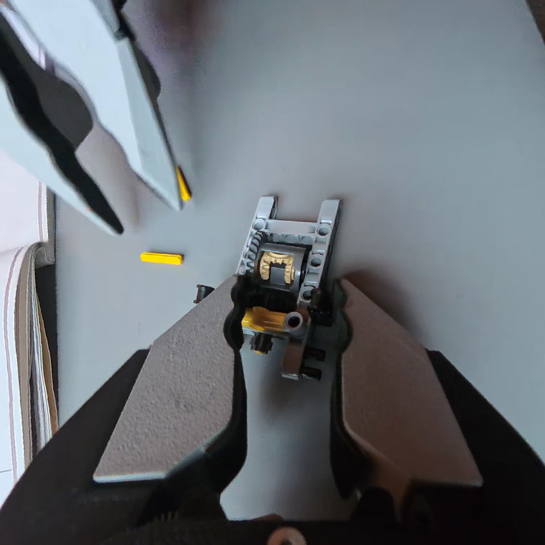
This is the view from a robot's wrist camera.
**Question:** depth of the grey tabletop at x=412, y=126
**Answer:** approximately 17.6cm

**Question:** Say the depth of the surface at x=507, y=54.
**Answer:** approximately 17.7cm

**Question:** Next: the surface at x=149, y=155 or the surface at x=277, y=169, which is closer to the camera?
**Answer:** the surface at x=149, y=155

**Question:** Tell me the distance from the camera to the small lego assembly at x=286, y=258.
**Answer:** approximately 14.7cm

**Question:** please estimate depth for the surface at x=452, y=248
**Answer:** approximately 14.8cm

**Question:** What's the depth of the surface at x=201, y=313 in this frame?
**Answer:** approximately 10.9cm

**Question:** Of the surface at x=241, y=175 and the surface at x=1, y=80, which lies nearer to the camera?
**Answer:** the surface at x=1, y=80

